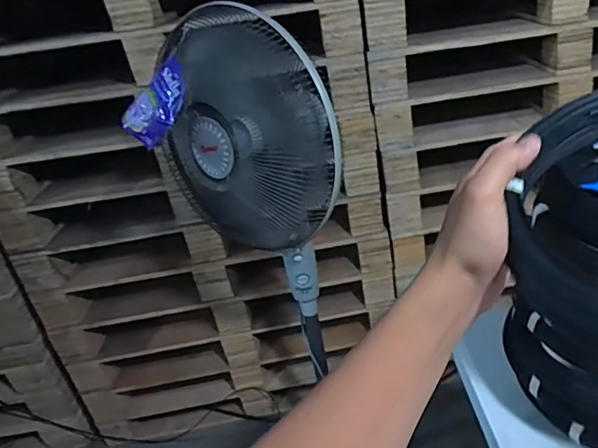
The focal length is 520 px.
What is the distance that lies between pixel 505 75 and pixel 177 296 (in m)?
1.066

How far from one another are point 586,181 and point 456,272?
40.0 cm

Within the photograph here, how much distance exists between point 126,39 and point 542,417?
1.102 metres

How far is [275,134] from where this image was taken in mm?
949

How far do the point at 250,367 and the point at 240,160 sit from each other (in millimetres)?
893

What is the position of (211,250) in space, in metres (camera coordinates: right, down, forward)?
(-0.223, 0.072, 1.416)

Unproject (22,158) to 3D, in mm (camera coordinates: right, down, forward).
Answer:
(-620, -148, 1294)

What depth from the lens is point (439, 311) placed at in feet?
1.089

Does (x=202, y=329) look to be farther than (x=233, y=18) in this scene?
Yes

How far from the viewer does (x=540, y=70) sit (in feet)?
4.101

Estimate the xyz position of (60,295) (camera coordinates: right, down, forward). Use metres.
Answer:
(-0.624, 0.194, 1.477)

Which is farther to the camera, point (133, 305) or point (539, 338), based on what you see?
point (133, 305)

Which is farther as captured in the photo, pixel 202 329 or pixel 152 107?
pixel 202 329

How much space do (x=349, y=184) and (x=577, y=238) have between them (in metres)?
0.916

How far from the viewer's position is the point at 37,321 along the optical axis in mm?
1558

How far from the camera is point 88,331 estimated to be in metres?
1.550

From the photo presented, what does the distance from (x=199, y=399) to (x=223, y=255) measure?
541 millimetres

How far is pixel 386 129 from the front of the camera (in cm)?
128.9

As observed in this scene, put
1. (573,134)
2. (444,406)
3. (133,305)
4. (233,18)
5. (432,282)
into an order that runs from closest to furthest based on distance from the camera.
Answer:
1. (432,282)
2. (573,134)
3. (233,18)
4. (444,406)
5. (133,305)

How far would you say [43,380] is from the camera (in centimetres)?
161.4

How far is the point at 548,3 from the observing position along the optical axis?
116.5 centimetres

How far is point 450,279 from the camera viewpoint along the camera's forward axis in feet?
1.076

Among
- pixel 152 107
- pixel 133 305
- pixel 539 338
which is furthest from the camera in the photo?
pixel 133 305
